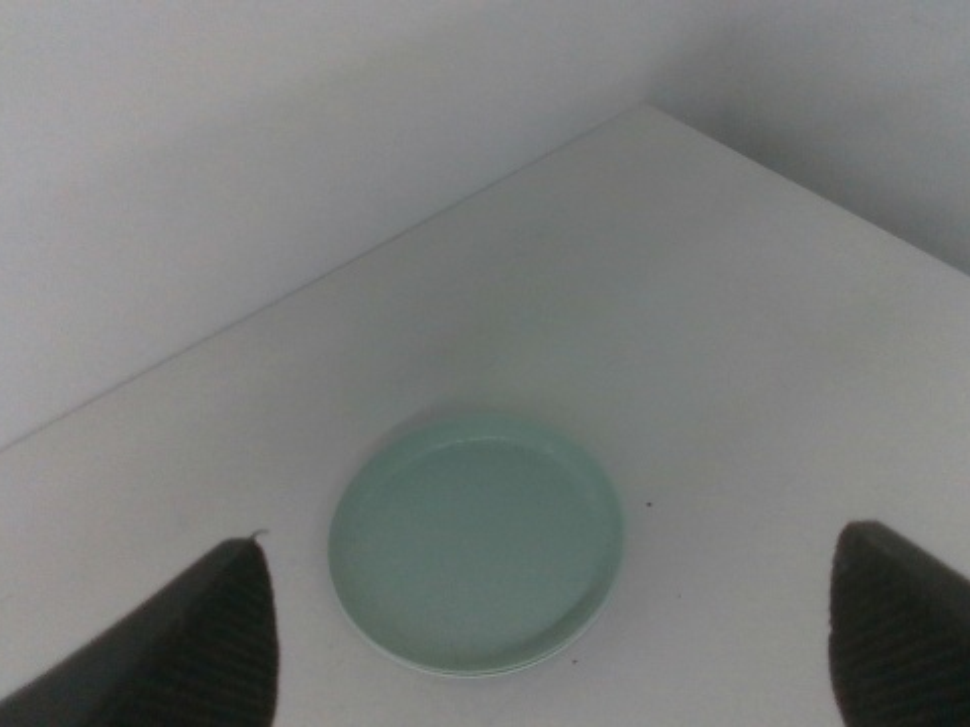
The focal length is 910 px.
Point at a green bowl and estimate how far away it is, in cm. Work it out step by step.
Pixel: (477, 528)
Edges: (330, 545), (621, 545)
Size in the image = 621 - 330 = 291 px
True size: about 19.1 cm
Distance from the camera = focal length * true size / size in the image = 910 * 19.1 / 291 = 59.7 cm
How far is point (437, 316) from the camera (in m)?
0.77
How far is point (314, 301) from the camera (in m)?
0.78
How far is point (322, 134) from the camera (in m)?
0.71
